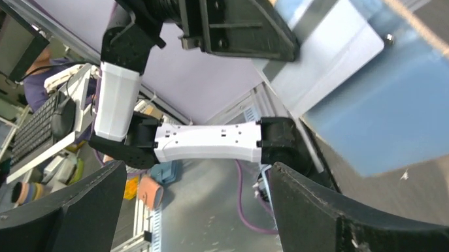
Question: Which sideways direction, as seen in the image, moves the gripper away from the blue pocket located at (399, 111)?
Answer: Left.

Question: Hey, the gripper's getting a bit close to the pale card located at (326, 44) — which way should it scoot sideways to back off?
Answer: Left.

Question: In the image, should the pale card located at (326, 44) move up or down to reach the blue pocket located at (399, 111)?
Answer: Down.

